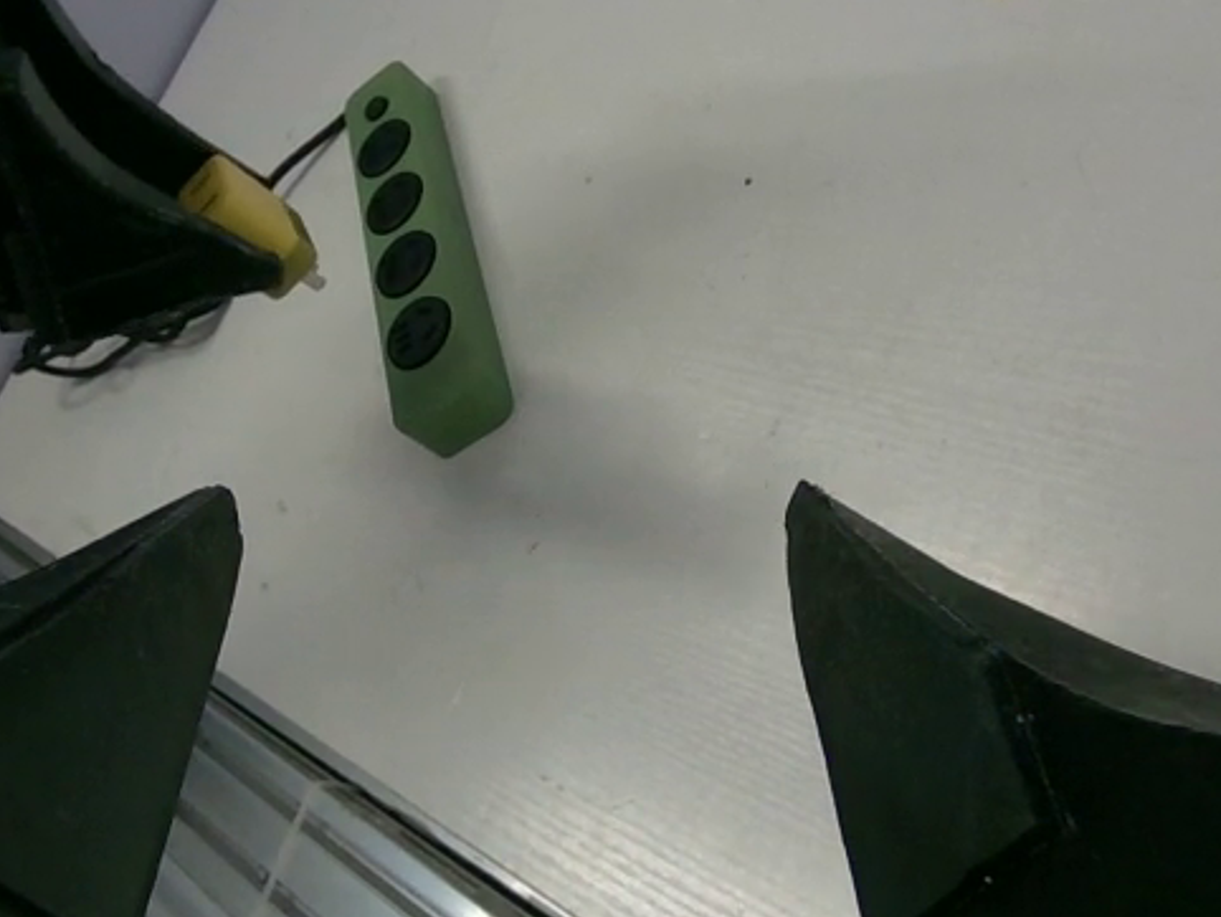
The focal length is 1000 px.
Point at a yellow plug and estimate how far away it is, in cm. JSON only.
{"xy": [221, 193], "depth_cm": 37.3}
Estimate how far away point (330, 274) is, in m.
0.566
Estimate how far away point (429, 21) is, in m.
0.619
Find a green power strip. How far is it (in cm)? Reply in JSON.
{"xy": [439, 340], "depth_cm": 43.9}
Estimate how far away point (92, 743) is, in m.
0.102
